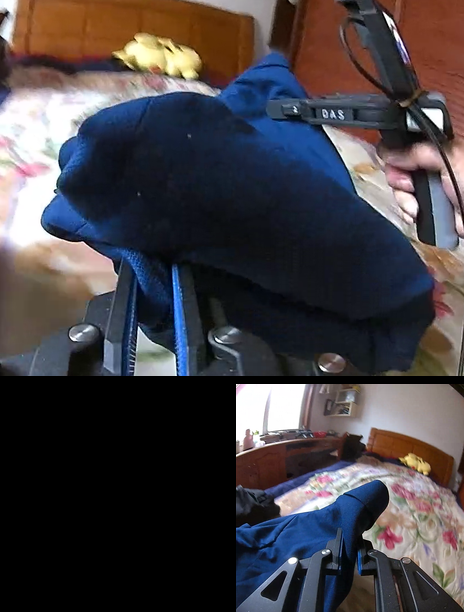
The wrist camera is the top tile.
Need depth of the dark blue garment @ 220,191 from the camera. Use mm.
118 mm
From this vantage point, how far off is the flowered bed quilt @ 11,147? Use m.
0.600 m
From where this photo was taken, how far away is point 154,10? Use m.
1.705 m
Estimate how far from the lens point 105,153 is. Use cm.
10.6 cm
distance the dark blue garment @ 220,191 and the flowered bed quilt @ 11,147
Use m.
0.666 m
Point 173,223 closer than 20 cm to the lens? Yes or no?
Yes
